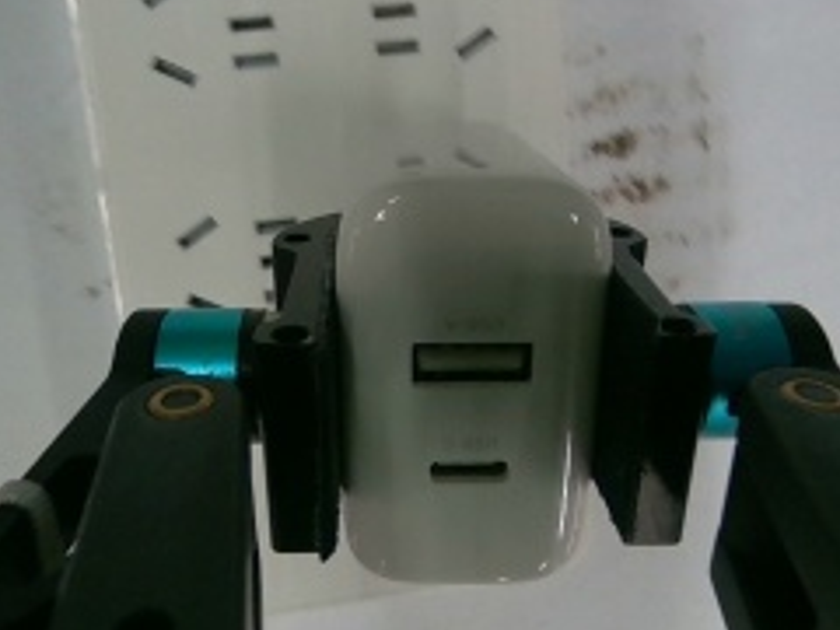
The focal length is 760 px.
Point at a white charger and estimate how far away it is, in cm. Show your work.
Position in the image: (474, 243)
Edge pixels: (344, 353), (596, 353)
Apparent size = 596 - 344 = 252 px
Real size ~ 3.1 cm
Distance = focal length * real size / apparent size = 760 * 3.1 / 252 = 9.3 cm
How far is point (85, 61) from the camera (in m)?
0.13
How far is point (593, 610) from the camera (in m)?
0.19
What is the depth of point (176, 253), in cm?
13.7
